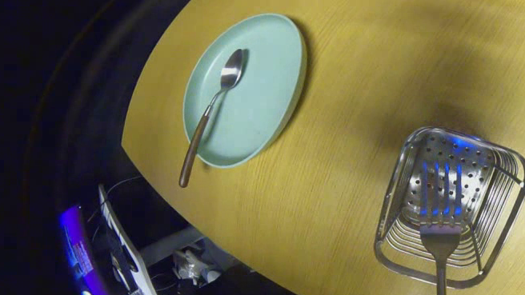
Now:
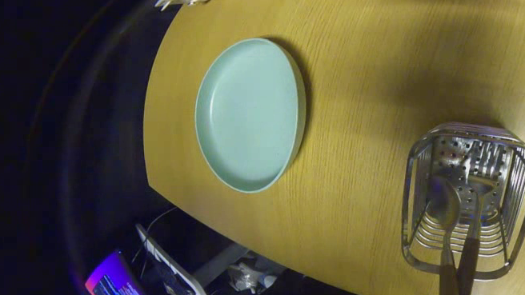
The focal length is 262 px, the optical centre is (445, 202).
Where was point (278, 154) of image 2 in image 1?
[259, 133]
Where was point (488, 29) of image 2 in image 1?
[494, 51]
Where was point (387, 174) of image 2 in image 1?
[362, 174]
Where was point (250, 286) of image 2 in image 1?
[193, 277]
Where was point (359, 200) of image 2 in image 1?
[327, 196]
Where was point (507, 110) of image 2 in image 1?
[494, 129]
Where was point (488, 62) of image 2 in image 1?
[486, 82]
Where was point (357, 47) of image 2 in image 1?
[367, 45]
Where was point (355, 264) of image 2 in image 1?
[307, 264]
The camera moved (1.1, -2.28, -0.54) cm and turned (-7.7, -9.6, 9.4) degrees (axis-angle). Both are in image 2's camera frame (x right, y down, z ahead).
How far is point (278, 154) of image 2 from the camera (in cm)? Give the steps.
Same point in image 1: (259, 133)
Lens distortion: too large to triangulate
Depth: about 24.9 cm
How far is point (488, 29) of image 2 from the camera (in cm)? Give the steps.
Same point in image 1: (494, 51)
Lens distortion: too large to triangulate
Depth: about 17.9 cm
